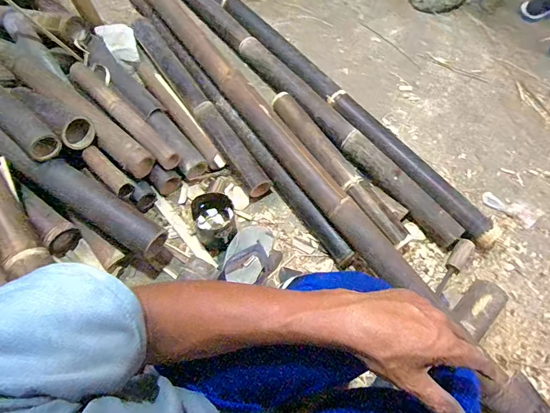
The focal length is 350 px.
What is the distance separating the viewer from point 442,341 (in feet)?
1.05

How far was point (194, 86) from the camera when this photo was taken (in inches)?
41.32

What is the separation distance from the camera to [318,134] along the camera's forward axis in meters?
0.99

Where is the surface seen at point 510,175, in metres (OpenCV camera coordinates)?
(0.671, -0.089, 1.007)

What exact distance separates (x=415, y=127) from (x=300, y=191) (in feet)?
1.47

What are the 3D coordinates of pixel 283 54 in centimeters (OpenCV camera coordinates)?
(2.6, -47.0, 109.4)

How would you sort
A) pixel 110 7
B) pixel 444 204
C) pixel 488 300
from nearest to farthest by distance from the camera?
pixel 488 300 → pixel 444 204 → pixel 110 7

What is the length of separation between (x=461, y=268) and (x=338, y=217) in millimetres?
347

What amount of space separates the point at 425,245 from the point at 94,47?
110.8cm

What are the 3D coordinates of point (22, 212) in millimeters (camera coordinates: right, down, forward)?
(-513, 13, 720)

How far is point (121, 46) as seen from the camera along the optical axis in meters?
1.10

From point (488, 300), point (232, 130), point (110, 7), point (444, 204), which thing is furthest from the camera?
point (110, 7)

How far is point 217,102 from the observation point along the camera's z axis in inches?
40.12

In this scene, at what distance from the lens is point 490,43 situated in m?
1.24

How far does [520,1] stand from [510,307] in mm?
1195

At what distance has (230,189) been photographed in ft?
3.14

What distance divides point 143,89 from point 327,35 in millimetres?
682

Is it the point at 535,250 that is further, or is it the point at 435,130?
the point at 435,130

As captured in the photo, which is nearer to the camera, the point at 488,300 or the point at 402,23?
the point at 488,300

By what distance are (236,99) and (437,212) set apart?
610mm

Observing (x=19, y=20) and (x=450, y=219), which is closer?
(x=450, y=219)

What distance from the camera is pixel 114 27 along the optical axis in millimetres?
1120

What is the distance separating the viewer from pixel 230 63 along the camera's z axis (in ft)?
3.29
